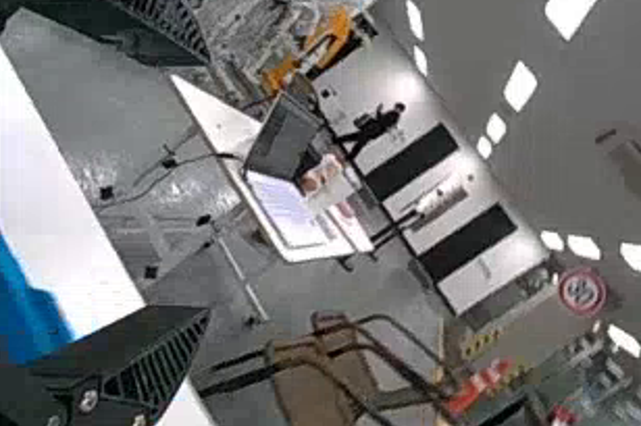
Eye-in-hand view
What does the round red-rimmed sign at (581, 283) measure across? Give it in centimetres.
45.6 cm
